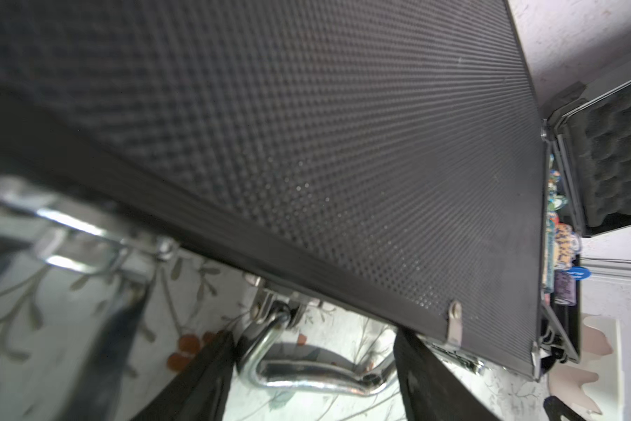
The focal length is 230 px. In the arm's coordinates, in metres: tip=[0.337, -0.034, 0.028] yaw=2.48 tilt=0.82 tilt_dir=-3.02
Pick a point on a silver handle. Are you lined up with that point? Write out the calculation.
Silver handle: pixel (313, 379)
Spot straight below the gripper: (295, 325)
Error right in the picture ≈ 0.011 m
Error up in the picture ≈ -0.027 m
Picture right, in the arm's axes = (cos(yaw), sin(yaw)) = (cos(2.48), sin(2.48)) = (-0.789, 0.614)
Picture up, in the arm's axes = (-sin(yaw), cos(yaw)) = (-0.614, -0.789)
Move = error right · picture right + error up · picture up = 0.011 · (-0.789, 0.614) + (-0.027) · (-0.614, -0.789) = (0.008, 0.028) m
New position = tip + move = (0.337, -0.034) + (0.008, 0.028) = (0.345, -0.006) m
Length of the move = √(0.008² + 0.028²) = 0.029 m
Lined up (within 0.02 m)? 0.029 ≥ 0.02, so no
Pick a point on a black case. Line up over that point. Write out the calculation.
Black case: pixel (328, 146)
Spot straight below the gripper: (295, 325)
Error right in the picture ≈ -0.023 m, ignoring height (the point only appears right of the landing spot because of the viewpoint)
Error up in the picture ≈ 0.062 m
Picture right, in the arm's axes = (cos(yaw), sin(yaw)) = (cos(2.48), sin(2.48)) = (-0.789, 0.614)
Picture up, in the arm's axes = (-sin(yaw), cos(yaw)) = (-0.614, -0.789)
Move = error right · picture right + error up · picture up = -0.023 · (-0.789, 0.614) + 0.062 · (-0.614, -0.789) = (-0.020, -0.063) m
New position = tip + move = (0.337, -0.034) + (-0.020, -0.063) = (0.317, -0.097) m
Length of the move = √((-0.020)² + (-0.063)²) = 0.066 m
Lined up before the move (within 0.02 m)? 0.066 ≥ 0.02, so no
